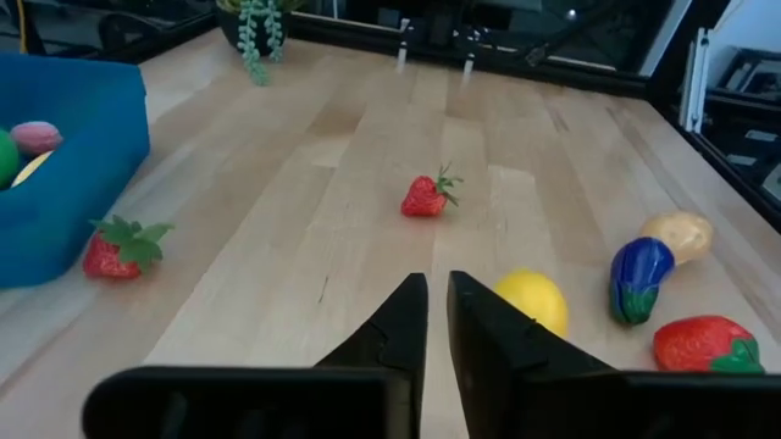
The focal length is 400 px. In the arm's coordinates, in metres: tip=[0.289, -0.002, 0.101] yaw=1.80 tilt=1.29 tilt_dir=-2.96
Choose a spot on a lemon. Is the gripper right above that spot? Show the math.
Lemon: at (525, 288)
Spot straight below the gripper: below the image
Error right in the image ≈ 0.073 m
Error up in the image ≈ 0.077 m
Image right, in the arm's axes = (cos(yaw), sin(yaw)) = (cos(1.80), sin(1.80)) = (-0.227, 0.974)
Image up, in the arm's axes = (-sin(yaw), cos(yaw)) = (-0.974, -0.227)
Move = error right × image right + error up × image up = 0.073 × (-0.227, 0.974) + 0.077 × (-0.974, -0.227) = (-0.092, 0.054) m
New position = tip + move = (0.289, -0.002) + (-0.092, 0.054) = (0.197, 0.052) m
Distance to move = √((-0.092)² + 0.054²) = 0.107 m
Lined up (within 0.02 m)? 0.107 ≥ 0.02, so no
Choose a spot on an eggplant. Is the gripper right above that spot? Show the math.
Eggplant: at (643, 261)
Spot straight below the gripper: below the image
Error right in the image ≈ 0.171 m
Error up in the image ≈ 0.121 m
Image right, in the arm's axes = (cos(yaw), sin(yaw)) = (cos(1.80), sin(1.80)) = (-0.227, 0.974)
Image up, in the arm's axes = (-sin(yaw), cos(yaw)) = (-0.974, -0.227)
Move = error right × image right + error up × image up = 0.171 × (-0.227, 0.974) + 0.121 × (-0.974, -0.227) = (-0.157, 0.139) m
New position = tip + move = (0.289, -0.002) + (-0.157, 0.139) = (0.132, 0.137) m
Distance to move = √((-0.157)² + 0.139²) = 0.210 m
Lined up (within 0.02 m)? 0.210 ≥ 0.02, so no
